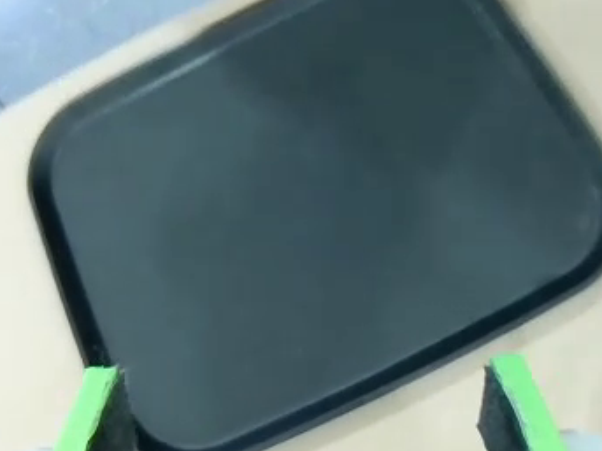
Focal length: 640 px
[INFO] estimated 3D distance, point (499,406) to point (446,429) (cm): 23.8
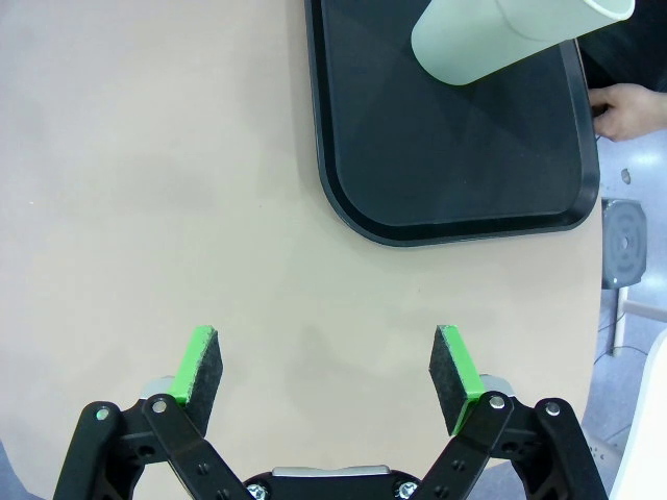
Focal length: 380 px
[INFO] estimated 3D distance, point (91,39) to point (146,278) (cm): 20.3
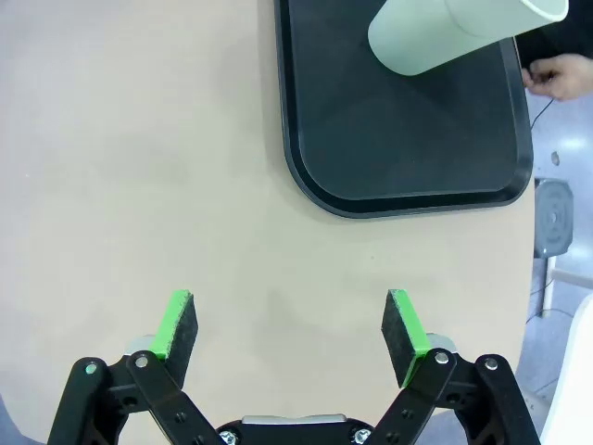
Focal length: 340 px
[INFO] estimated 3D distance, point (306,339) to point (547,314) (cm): 176.1
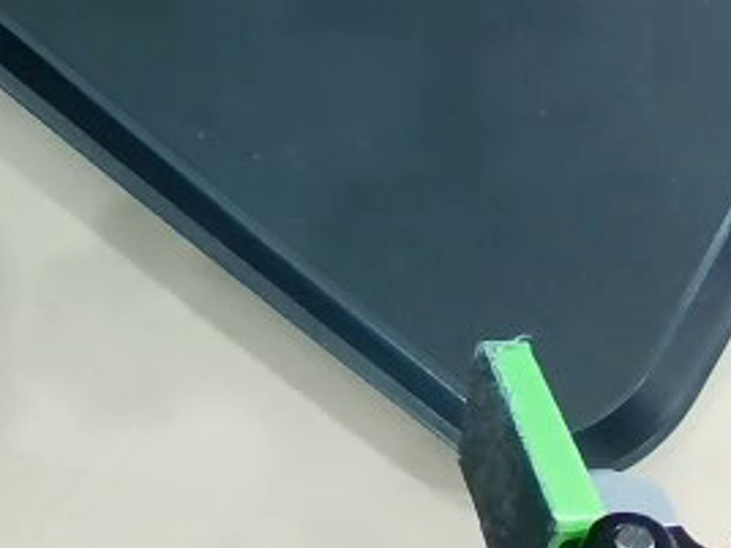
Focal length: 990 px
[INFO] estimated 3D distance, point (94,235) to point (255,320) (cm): 5.1
